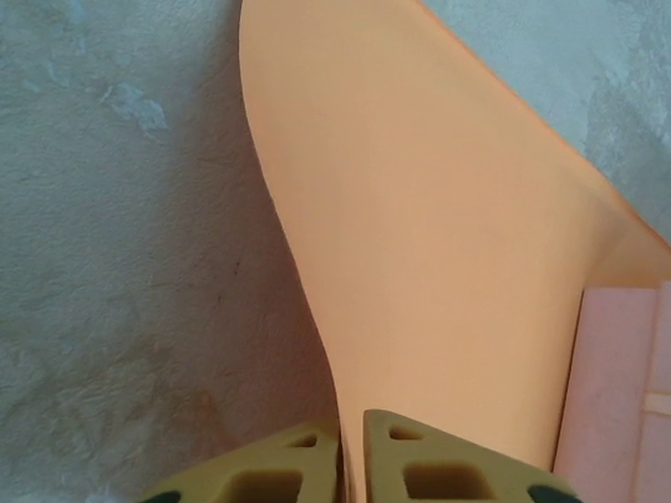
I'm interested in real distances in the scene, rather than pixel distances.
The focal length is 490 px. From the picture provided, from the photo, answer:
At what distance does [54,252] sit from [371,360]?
0.340ft

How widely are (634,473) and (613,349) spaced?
0.06 meters

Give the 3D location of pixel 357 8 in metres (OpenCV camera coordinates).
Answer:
(0.008, -0.086, 0.170)

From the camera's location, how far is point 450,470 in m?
0.07

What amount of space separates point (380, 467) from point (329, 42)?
0.452ft

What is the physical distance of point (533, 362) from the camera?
22.8 centimetres

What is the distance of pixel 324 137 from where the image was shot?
0.529 ft

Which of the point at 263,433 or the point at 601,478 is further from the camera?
the point at 601,478

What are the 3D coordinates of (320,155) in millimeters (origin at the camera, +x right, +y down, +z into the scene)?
(-5, -32, 160)

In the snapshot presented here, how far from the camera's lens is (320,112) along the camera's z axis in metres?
0.16

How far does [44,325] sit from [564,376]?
0.23 meters

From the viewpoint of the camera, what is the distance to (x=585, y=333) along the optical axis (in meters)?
0.24

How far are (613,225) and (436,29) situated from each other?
0.540 ft

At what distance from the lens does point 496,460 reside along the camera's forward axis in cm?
7.0

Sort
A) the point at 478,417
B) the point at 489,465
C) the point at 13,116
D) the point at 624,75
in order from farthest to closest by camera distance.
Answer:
the point at 624,75 → the point at 478,417 → the point at 13,116 → the point at 489,465

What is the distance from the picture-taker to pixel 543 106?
0.791 feet

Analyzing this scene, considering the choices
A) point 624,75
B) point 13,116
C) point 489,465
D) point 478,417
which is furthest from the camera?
point 624,75

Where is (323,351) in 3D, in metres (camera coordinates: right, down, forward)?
(-0.004, 0.033, 0.158)

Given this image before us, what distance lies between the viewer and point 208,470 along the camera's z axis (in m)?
0.07

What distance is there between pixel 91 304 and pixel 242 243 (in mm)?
43

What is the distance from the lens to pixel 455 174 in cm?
19.8

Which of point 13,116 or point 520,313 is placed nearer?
point 13,116
